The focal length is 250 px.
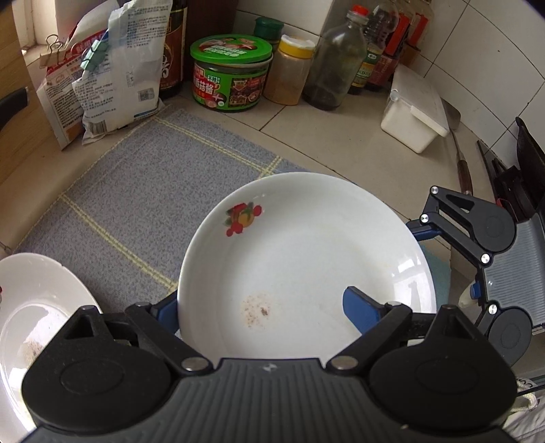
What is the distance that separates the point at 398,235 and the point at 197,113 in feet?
0.86

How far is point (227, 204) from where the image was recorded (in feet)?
0.48

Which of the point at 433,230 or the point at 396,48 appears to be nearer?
the point at 433,230

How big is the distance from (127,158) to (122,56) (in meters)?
0.11

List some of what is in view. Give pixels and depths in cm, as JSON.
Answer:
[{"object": "green-lidded jar", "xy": [232, 73], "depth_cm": 24.6}, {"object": "grey cloth", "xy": [153, 191], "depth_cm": 21.8}]

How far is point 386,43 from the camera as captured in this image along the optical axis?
1.089ft

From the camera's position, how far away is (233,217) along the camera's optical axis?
151mm

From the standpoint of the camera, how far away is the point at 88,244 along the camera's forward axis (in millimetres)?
178

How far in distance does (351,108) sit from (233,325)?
0.39 meters

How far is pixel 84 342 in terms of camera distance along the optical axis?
59mm

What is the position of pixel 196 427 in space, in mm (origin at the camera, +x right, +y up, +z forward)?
(-15, -40, 38)

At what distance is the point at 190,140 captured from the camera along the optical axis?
0.26 metres

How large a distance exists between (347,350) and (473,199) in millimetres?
180

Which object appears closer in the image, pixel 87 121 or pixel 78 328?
pixel 78 328

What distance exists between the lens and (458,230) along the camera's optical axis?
156 millimetres

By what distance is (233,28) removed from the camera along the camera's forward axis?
1.026ft

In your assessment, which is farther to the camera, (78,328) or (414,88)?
(414,88)

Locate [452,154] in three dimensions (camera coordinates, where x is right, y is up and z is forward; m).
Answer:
(0.391, 0.159, 0.420)
